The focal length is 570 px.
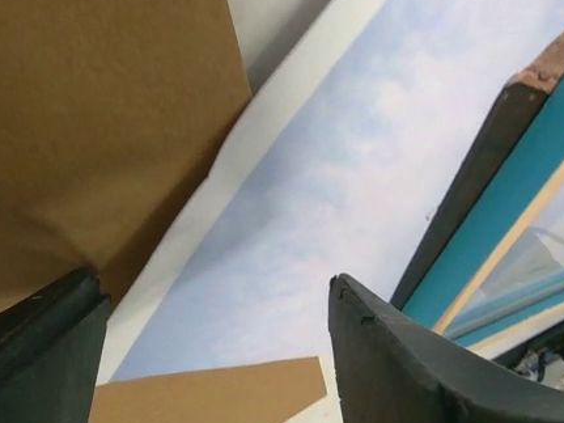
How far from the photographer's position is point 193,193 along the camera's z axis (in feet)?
0.482

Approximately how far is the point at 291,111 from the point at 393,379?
83mm

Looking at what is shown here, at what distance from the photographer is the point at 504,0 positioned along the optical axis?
171mm

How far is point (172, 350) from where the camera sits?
205 millimetres

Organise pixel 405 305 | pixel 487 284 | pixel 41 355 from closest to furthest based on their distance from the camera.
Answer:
1. pixel 41 355
2. pixel 405 305
3. pixel 487 284

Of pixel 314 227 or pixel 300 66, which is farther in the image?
pixel 314 227

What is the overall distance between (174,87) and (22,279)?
6.1 centimetres

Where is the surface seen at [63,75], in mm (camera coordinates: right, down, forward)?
(-42, -26, 107)

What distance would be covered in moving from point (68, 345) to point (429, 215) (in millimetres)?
175

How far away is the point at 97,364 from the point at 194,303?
0.191ft

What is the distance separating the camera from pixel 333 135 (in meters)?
0.171

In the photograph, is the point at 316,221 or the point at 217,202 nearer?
the point at 217,202

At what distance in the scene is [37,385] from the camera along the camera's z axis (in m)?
0.095

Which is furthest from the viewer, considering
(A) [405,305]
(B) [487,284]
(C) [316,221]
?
(B) [487,284]

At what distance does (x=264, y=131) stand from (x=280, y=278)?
0.257 ft

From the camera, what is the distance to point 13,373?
85 millimetres

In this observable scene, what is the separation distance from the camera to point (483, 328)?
1.311ft

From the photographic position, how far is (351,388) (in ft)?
0.390

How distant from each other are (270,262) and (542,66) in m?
0.120

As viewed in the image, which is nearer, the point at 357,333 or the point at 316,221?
the point at 357,333

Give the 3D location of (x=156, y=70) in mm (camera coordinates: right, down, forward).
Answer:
(-27, -30, 118)

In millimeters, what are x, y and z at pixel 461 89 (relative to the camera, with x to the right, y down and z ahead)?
(59, -40, 192)

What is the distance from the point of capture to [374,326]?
0.104 m
